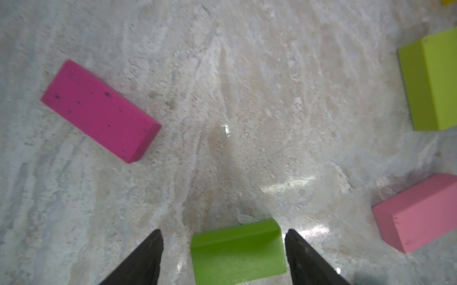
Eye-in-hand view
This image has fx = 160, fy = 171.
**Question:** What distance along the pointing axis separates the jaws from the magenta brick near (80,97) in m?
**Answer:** 0.033 m

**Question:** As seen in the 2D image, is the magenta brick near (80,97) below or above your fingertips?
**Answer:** Above

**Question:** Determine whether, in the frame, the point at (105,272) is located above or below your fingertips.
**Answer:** Below

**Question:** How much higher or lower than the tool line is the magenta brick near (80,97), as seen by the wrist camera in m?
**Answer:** Up: 0.069 m

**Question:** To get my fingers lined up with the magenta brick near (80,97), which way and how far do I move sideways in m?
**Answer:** Left: 0.085 m

